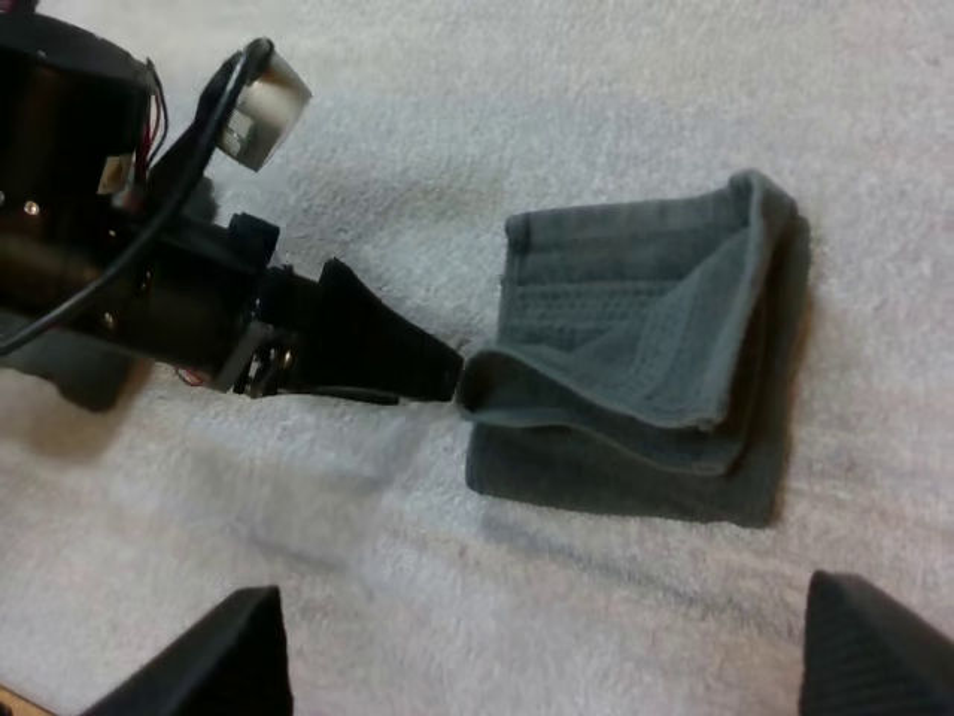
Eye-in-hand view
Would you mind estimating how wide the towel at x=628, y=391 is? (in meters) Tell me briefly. To fit around the towel at x=628, y=391, the fingers should spread 0.140 m.
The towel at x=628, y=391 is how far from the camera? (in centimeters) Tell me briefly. The towel at x=628, y=391 has a depth from the camera of 40.6 cm.
